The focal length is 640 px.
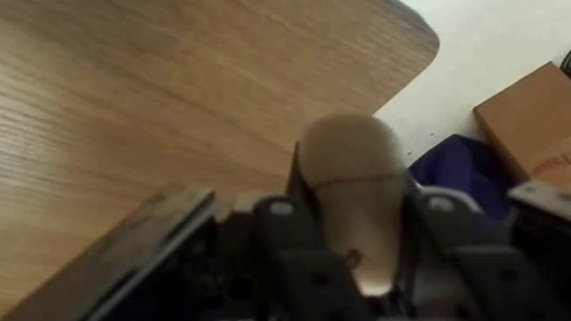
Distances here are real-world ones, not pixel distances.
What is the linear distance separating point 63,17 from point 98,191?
0.095 m

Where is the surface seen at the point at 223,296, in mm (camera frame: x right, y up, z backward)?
(-12, -25, -119)

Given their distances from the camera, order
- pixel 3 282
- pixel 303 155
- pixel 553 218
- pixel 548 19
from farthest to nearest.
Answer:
pixel 548 19
pixel 3 282
pixel 303 155
pixel 553 218

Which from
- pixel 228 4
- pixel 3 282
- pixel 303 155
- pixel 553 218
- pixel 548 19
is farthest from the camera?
pixel 548 19

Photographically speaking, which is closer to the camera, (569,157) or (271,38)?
(271,38)

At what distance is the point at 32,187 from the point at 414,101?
4.640 ft

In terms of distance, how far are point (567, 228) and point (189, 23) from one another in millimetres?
150

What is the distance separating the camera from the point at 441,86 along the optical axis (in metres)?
1.596

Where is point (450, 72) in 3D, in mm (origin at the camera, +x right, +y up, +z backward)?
(396, 214, -1565)

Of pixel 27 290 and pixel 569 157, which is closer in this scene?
pixel 27 290

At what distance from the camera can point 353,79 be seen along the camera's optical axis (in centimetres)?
28.6

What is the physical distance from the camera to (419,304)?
12.7 centimetres

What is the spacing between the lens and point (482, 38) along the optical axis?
1.517 m

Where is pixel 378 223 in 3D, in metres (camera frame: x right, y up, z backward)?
(0.019, -0.013, -0.137)

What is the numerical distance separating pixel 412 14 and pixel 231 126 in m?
0.091

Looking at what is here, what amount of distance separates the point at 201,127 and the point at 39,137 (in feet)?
0.218

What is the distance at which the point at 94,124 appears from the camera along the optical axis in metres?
0.247

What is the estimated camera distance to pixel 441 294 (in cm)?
11.1

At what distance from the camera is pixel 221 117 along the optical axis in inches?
10.68

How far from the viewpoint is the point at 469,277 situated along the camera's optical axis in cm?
10.1

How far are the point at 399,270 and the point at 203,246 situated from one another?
0.148 ft

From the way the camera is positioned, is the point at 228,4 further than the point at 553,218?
Yes

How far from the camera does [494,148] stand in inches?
68.51
